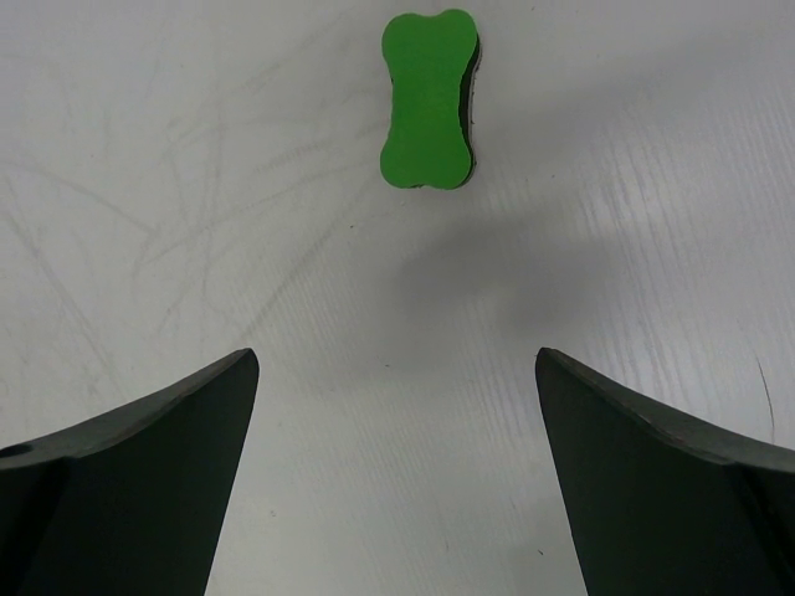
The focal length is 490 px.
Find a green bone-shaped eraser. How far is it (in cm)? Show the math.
Position in the image: (430, 99)
Edge pixels: (392, 98), (470, 99)
Apparent size = sqrt((470 - 392)**2 + (99 - 98)**2) = 78 px
True size ~ 3.5 cm
Distance = focal length * true size / apparent size = 490 * 3.5 / 78 = 22.0 cm
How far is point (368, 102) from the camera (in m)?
0.23
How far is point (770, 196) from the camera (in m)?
0.19
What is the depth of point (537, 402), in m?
0.23
